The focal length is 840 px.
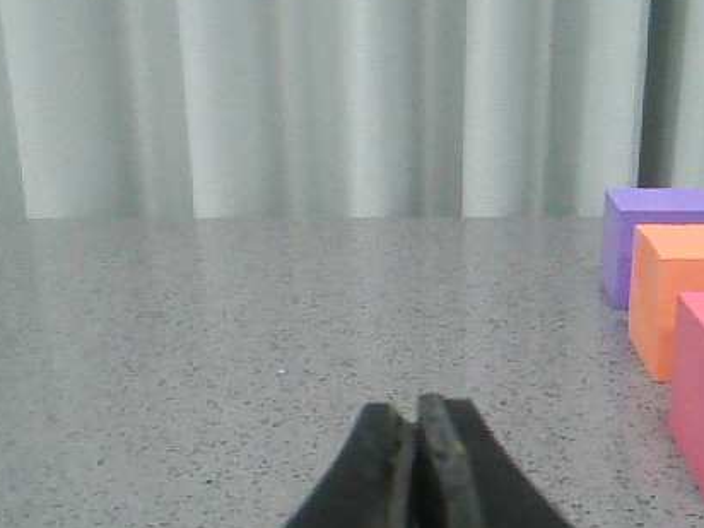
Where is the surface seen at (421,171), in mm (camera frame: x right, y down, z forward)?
(60, -80, 723)

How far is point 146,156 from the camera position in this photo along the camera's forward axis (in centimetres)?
74.3

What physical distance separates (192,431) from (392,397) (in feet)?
0.289

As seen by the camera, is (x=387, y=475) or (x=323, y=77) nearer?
(x=387, y=475)

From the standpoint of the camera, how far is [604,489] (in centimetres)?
30.1

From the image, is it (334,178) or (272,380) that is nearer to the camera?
(272,380)

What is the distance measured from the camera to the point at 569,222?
0.667 m

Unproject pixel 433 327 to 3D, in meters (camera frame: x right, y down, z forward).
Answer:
(0.045, 0.035, 0.460)

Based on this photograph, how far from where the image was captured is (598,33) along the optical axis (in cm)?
65.4

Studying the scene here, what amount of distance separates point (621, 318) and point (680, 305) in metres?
0.143

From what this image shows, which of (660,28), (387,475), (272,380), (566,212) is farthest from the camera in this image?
(566,212)

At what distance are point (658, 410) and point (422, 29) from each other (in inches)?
16.70

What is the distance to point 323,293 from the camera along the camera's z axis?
20.58 inches

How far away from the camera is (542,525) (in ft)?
0.258

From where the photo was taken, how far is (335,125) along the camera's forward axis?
707 mm

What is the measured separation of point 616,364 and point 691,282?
0.195 ft

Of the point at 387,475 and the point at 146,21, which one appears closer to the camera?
the point at 387,475

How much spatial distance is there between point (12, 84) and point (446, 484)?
684mm

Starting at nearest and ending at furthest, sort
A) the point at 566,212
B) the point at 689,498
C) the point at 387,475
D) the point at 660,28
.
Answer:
the point at 387,475 < the point at 689,498 < the point at 660,28 < the point at 566,212

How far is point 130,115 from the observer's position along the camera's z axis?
2.401 ft

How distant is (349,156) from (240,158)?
0.092m

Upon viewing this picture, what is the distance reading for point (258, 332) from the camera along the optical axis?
46.1 centimetres

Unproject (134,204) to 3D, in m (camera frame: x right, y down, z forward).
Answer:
(-0.190, -0.052, 0.753)
